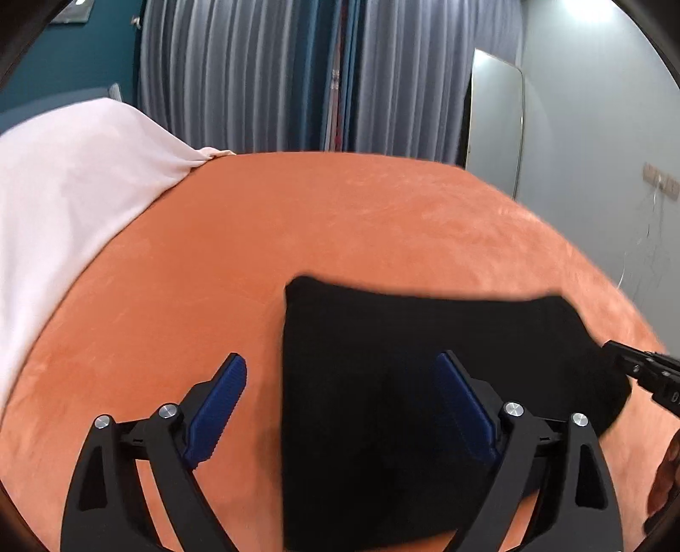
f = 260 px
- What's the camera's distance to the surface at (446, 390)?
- 100 mm
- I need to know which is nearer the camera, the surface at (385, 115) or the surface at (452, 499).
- the surface at (452, 499)
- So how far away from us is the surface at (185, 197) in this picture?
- 528 mm
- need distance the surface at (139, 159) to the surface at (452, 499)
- 810 mm
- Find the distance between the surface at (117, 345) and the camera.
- 176 mm
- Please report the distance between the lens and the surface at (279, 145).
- 1414 mm
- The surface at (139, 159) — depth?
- 465 mm
